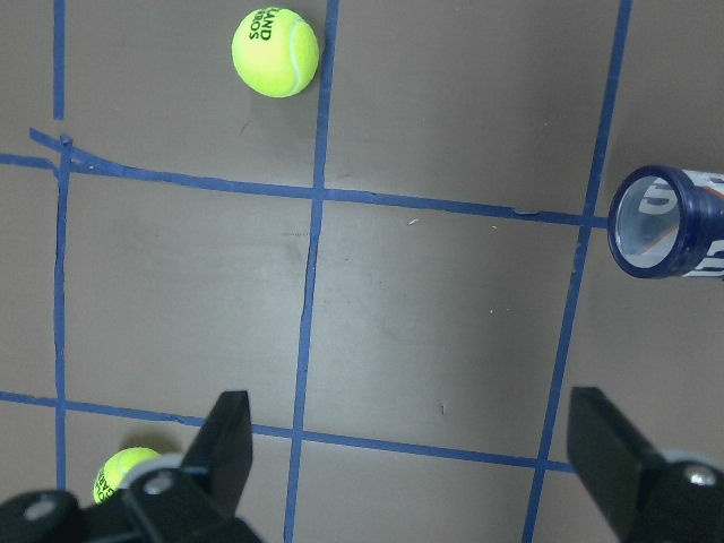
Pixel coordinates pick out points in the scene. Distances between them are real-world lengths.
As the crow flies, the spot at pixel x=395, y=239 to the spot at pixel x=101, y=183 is 10.8 inches.
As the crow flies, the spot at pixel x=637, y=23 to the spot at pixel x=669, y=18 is 1.0 inches.
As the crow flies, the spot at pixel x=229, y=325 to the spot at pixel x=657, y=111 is 16.7 inches.
